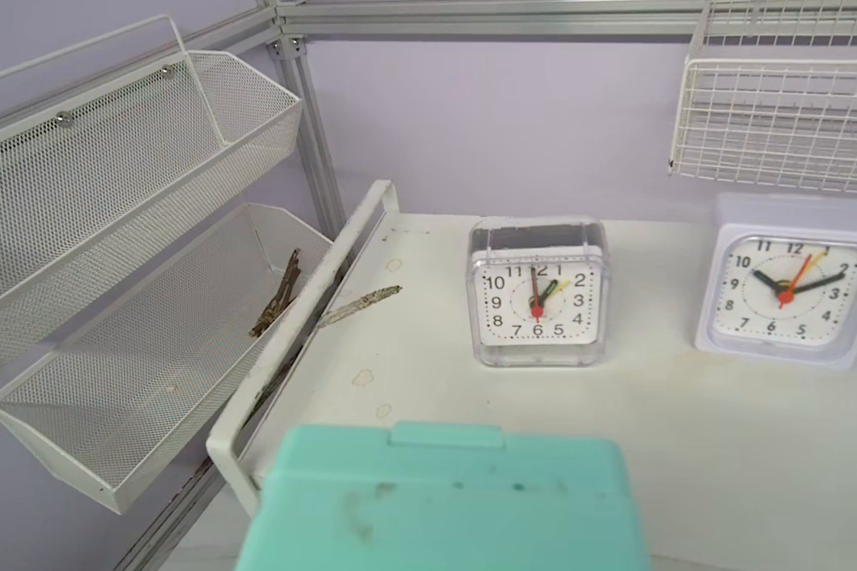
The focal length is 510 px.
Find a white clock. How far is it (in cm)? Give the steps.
Pixel: (806, 254)
Endpoints: (789, 360), (811, 196)
Apparent size = √((811 − 789)² + (360 − 196)²) = 165 px
Physical size ≈ 6.6 cm
Distance from the camera = focal length × physical size ÷ apparent size = 510 × 6.6 ÷ 165 = 20.4 cm
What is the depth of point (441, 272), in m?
0.303
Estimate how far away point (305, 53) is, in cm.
67.3
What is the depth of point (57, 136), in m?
0.437
